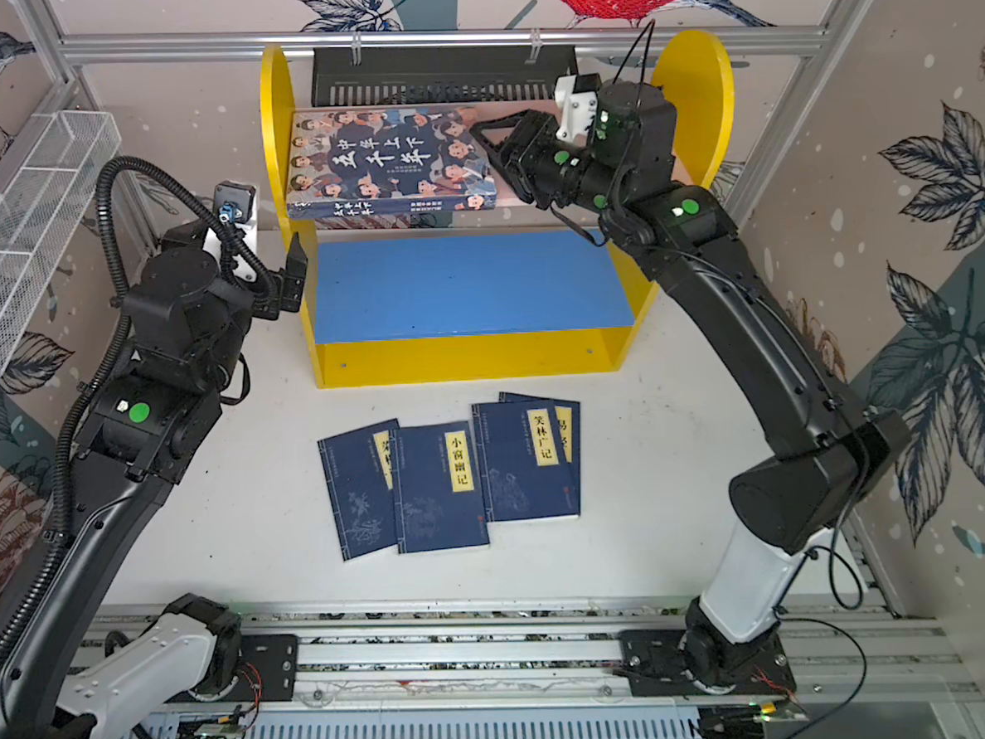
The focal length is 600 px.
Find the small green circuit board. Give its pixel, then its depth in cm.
(232, 733), 70.6 cm
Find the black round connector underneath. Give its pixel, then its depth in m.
(742, 729), 0.726 m
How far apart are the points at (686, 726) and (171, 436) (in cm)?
69.7
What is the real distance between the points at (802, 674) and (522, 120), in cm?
75.7
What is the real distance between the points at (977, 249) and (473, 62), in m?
0.683
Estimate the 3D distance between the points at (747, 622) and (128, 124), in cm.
113.8
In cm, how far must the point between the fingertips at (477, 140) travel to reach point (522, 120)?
8.6
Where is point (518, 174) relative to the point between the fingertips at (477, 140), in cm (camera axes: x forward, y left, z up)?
-7.7, -3.5, -5.4
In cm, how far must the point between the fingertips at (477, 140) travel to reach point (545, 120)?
11.3
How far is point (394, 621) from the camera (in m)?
0.802
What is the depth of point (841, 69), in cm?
94.8
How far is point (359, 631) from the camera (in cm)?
77.6
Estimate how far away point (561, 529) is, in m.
0.849
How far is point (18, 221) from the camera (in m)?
0.816
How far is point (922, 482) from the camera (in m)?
0.787
